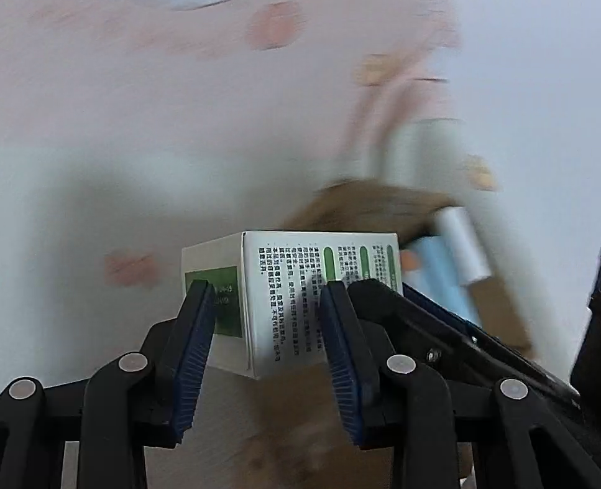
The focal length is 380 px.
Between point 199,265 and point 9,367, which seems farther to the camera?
point 9,367

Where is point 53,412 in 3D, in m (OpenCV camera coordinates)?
(-0.053, 0.039, 0.065)

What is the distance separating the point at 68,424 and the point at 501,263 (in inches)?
22.49

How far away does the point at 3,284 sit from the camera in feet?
0.837

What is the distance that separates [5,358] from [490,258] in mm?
588

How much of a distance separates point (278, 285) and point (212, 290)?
0.021m

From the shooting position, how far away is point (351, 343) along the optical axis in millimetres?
93

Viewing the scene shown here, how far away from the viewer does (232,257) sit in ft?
0.401

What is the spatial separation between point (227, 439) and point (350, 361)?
329mm

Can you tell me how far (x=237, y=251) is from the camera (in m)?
0.120

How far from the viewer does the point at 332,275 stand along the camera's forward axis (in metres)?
0.137

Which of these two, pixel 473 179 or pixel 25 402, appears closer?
pixel 25 402

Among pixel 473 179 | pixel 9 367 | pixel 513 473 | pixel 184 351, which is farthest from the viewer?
pixel 473 179

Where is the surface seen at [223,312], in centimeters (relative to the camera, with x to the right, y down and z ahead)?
(-2.5, 2.3, 12.5)

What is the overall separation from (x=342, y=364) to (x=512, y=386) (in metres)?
0.042

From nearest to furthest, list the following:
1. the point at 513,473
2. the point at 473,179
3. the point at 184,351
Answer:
1. the point at 513,473
2. the point at 184,351
3. the point at 473,179

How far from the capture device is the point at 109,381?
73 mm

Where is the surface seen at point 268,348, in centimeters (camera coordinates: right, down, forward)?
(-1.0, 3.3, 11.7)

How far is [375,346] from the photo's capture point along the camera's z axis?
3.64 inches

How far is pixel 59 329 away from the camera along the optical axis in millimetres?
283

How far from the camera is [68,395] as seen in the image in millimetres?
71

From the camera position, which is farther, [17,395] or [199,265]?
[199,265]

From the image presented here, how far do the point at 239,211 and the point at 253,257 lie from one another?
0.363 metres
